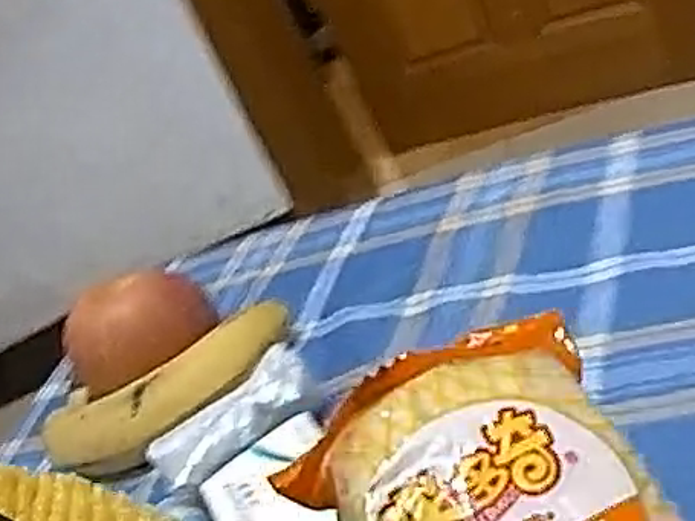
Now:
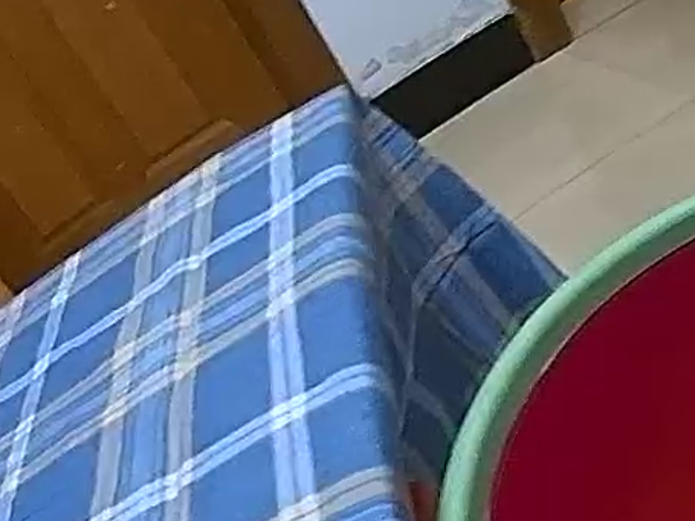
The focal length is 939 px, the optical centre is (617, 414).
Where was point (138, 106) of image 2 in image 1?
out of view
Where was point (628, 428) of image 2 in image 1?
out of view
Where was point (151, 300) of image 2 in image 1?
out of view
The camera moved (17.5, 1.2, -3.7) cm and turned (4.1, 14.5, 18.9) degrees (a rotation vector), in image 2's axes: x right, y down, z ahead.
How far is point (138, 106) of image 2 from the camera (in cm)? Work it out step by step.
Match in image 1: out of view, so can't triangulate
Depth ≈ 168.3 cm
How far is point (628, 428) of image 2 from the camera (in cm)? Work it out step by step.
Match in image 1: out of view, so can't triangulate
Depth ≈ 33.4 cm
